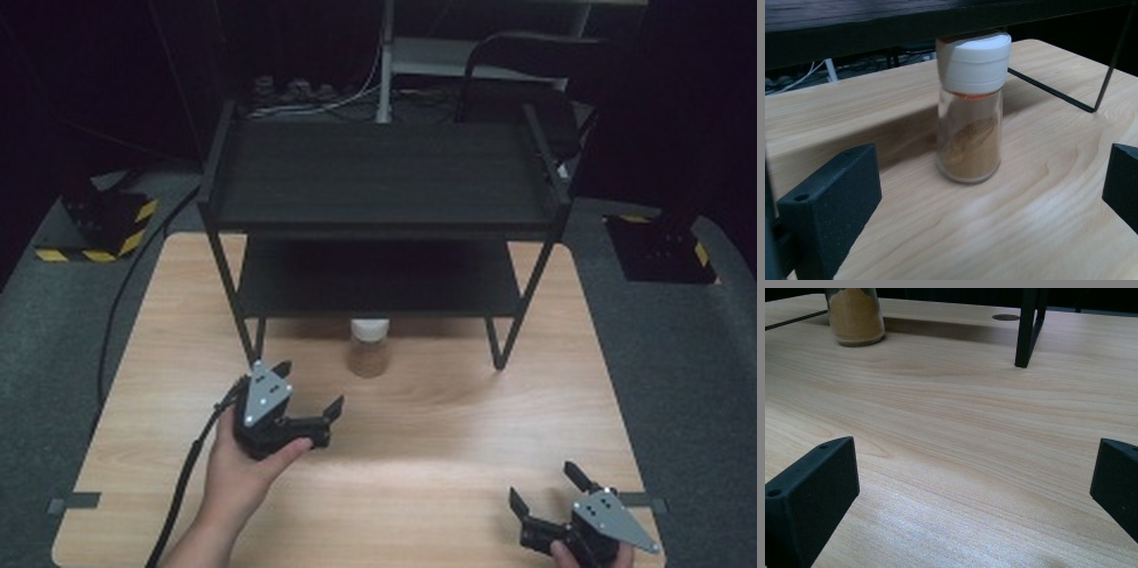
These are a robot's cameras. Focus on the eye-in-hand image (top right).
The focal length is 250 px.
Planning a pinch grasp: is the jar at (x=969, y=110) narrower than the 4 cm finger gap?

No.

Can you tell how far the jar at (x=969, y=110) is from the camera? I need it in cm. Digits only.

24.1

